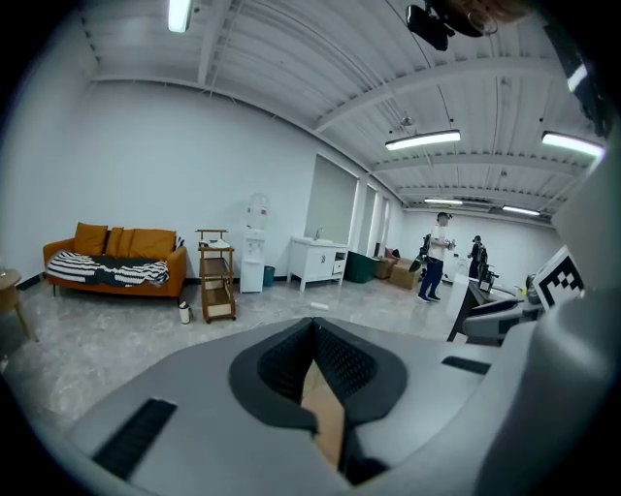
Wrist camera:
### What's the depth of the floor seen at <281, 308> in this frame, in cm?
The camera is 158.2cm from the floor seen at <281, 308>.

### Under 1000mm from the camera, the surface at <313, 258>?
no

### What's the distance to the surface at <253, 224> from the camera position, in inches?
Close to 70.1in.

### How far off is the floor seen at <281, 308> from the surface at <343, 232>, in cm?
Roughly 235.8cm in a straight line.

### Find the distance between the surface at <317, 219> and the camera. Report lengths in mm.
Its depth is about 2834mm.

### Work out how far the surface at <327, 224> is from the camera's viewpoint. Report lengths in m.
Maybe 3.020m.

